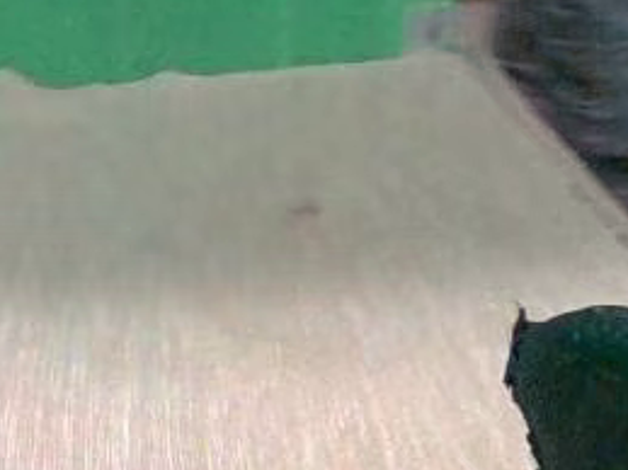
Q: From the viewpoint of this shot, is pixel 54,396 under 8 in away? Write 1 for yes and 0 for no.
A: 0
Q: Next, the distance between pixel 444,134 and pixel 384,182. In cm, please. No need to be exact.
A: Straight line: 5 cm.
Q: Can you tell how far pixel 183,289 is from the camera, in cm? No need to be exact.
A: Maybe 32 cm.
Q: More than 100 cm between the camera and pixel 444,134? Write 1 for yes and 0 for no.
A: 0
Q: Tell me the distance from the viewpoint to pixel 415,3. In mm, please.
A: Roughly 503 mm from the viewpoint.
